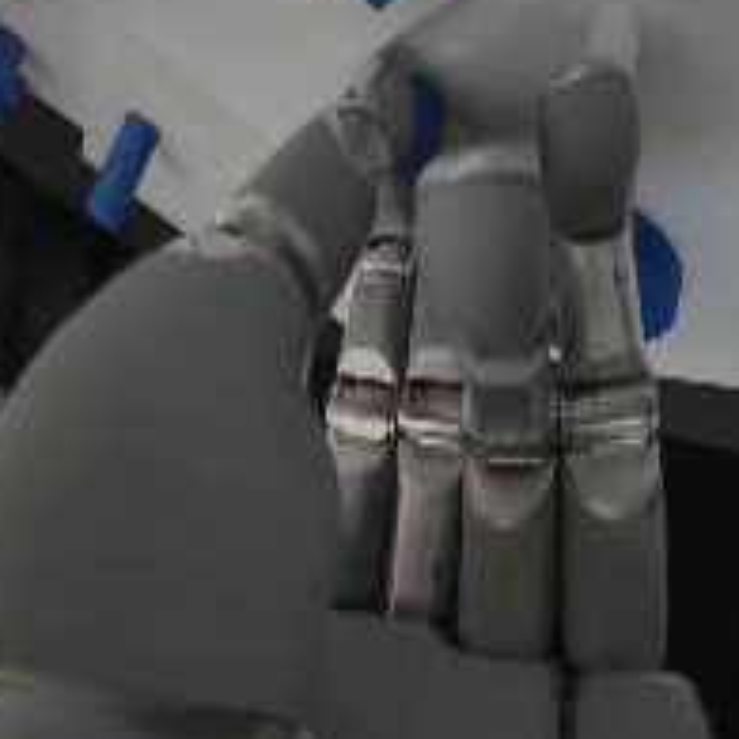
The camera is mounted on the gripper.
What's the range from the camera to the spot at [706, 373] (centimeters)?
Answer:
Close to 17.1 cm.
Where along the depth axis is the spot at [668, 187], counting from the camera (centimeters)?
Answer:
11.3 cm from the camera.
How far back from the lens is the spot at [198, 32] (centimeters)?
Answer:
Close to 13.1 cm.
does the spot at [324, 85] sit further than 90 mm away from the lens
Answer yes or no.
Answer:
Yes.
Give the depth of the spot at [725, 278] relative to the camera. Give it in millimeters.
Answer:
Around 128 mm.
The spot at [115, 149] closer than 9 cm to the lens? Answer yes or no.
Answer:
No.
